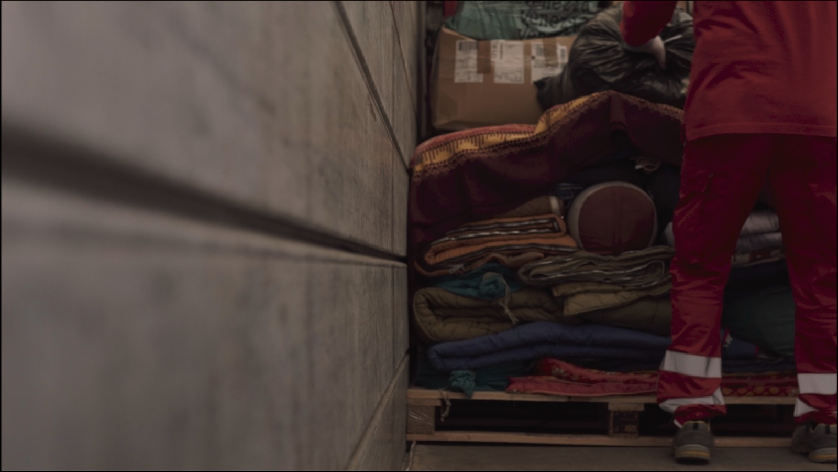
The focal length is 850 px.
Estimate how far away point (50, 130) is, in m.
0.866
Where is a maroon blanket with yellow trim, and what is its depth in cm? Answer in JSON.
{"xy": [529, 160], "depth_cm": 247.9}
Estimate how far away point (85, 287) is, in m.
0.874
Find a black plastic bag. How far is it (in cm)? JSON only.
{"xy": [623, 65], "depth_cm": 249.1}
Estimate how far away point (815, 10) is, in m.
2.102
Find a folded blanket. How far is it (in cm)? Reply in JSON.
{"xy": [561, 345], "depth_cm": 245.9}
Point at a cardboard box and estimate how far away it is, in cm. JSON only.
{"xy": [491, 79], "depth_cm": 283.5}
